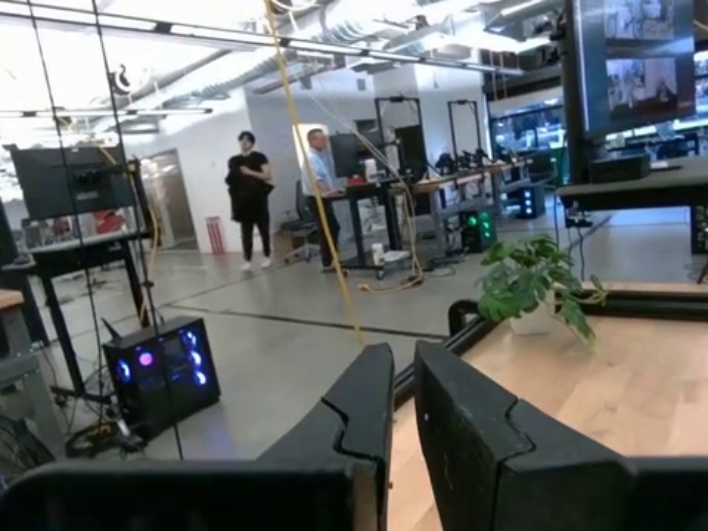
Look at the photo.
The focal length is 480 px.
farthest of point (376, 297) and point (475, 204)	Point (475, 204).
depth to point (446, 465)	8 centimeters.
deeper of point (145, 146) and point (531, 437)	Point (145, 146).
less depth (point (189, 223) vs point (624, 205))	Point (624, 205).
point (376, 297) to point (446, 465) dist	382 centimeters.
